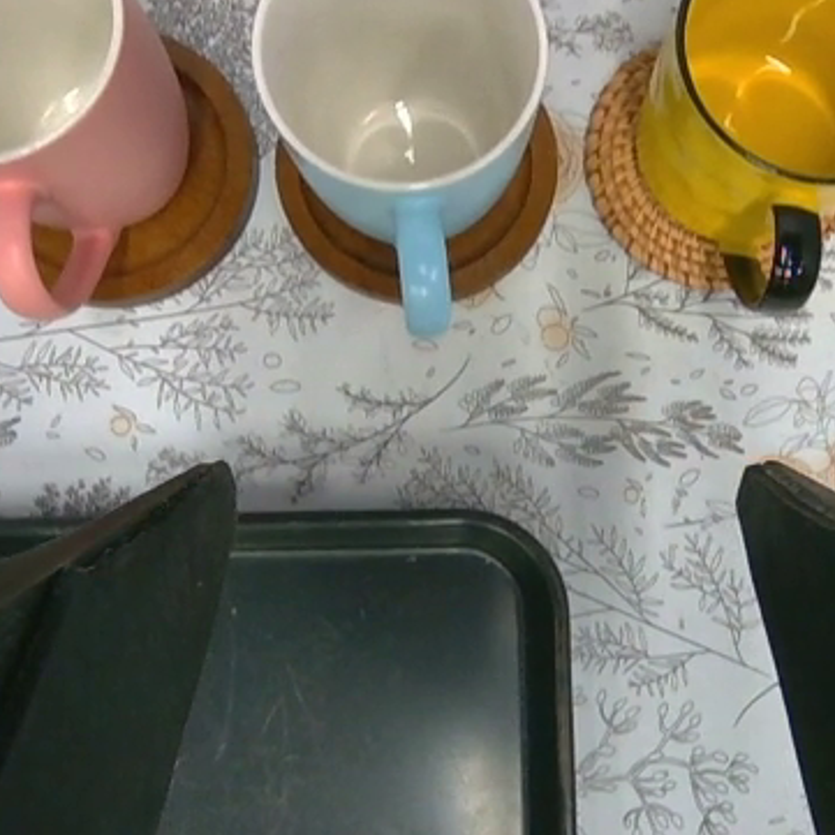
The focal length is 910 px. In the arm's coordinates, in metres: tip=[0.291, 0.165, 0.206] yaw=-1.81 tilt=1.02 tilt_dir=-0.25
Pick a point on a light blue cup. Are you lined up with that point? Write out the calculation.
Light blue cup: pixel (398, 28)
Spot straight below the gripper: (479, 498)
Gap right in the picture: about -0.028 m
Gap up in the picture: about 0.156 m
Picture right, in the arm's axes = (cos(yaw), sin(yaw)) = (cos(-1.81), sin(-1.81)) = (-0.237, -0.972)
Picture up, in the arm's axes = (-sin(yaw), cos(yaw)) = (0.972, -0.237)
Move = gap right * picture right + gap up * picture up = -0.028 * (-0.237, -0.972) + 0.156 * (0.972, -0.237) = (0.158, -0.010) m
Goal = tip + move = (0.291, 0.165) + (0.158, -0.010) = (0.449, 0.155) m
Length of the move = sqrt(0.158^2 + (-0.010)^2) = 0.158 m
Lined up (within 0.02 m)? 0.158 >= 0.02, so no
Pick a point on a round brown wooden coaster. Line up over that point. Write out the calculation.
Round brown wooden coaster: pixel (681, 257)
Spot straight below the gripper: (479, 498)
Gap right in the picture: about 0.078 m
Gap up in the picture: about 0.093 m
Picture right, in the arm's axes = (cos(yaw), sin(yaw)) = (cos(-1.81), sin(-1.81)) = (-0.237, -0.972)
Picture up, in the arm's axes = (-sin(yaw), cos(yaw)) = (0.972, -0.237)
Move = gap right * picture right + gap up * picture up = 0.078 * (-0.237, -0.972) + 0.093 * (0.972, -0.237) = (0.072, -0.098) m
Goal = tip + move = (0.291, 0.165) + (0.072, -0.098) = (0.363, 0.067) m
Length of the move = sqrt(0.072^2 + (-0.098)^2) = 0.122 m
Already lined up (within 0.02 m)? 0.122 >= 0.02, so no
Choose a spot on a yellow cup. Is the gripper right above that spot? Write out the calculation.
Yellow cup: pixel (810, 61)
Spot straight below the gripper: (479, 498)
Gap right in the picture: about 0.125 m
Gap up in the picture: about 0.163 m
Picture right, in the arm's axes = (cos(yaw), sin(yaw)) = (cos(-1.81), sin(-1.81)) = (-0.237, -0.972)
Picture up, in the arm's axes = (-sin(yaw), cos(yaw)) = (0.972, -0.237)
Move = gap right * picture right + gap up * picture up = 0.125 * (-0.237, -0.972) + 0.163 * (0.972, -0.237) = (0.129, -0.160) m
Goal = tip + move = (0.291, 0.165) + (0.129, -0.160) = (0.420, 0.005) m
Length of the move = sqrt(0.129^2 + (-0.160)^2) = 0.206 m
Lined up (within 0.02 m)? 0.206 >= 0.02, so no
